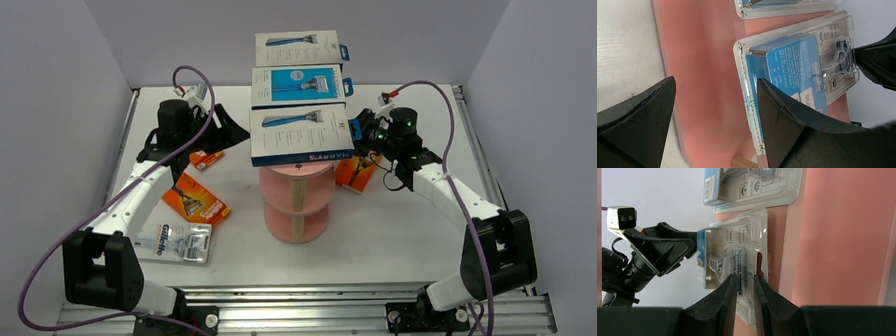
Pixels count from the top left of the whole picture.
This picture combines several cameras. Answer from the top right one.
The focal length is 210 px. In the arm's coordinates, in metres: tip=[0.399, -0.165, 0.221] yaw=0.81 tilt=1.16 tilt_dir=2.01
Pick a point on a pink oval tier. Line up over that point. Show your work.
Pink oval tier: at (698, 32)
Going straight down, the gripper lands at: (632, 82)
Offset right in the image ~ 0.088 m
Offset up in the image ~ 0.083 m
Image right, in the arm's axes = (cos(yaw), sin(yaw)) = (cos(0.81), sin(0.81)) = (0.689, 0.724)
Image up, in the arm's axes = (-sin(yaw), cos(yaw)) = (-0.724, 0.689)
Move = offset right * image right + offset up * image up = 0.088 * (0.689, 0.724) + 0.083 * (-0.724, 0.689) = (0.001, 0.121) m
Goal = tip + move = (0.399, -0.165) + (0.001, 0.121) = (0.400, -0.044) m
Length of the move = sqrt(0.001**2 + 0.121**2) = 0.121 m
Lined up before the move (within 0.02 m)? 0.121 >= 0.02, so no
